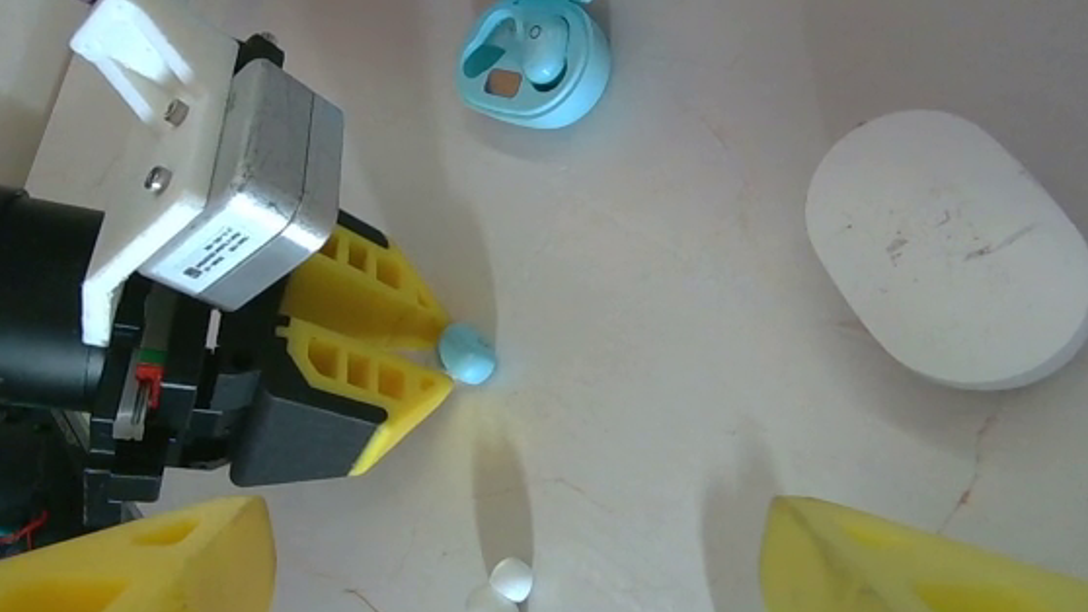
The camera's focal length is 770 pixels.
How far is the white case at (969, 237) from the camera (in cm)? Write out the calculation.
Physical size ≈ 4.0 cm
Edge pixels: (864, 326), (1035, 182)
Apparent size = √((1035 - 864)² + (326 - 182)²) = 224 px
Distance = focal length · physical size / apparent size = 770 · 4.0 / 224 = 13.8 cm
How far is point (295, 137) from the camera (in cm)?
16.1
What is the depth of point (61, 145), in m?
0.57
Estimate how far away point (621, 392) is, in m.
0.21
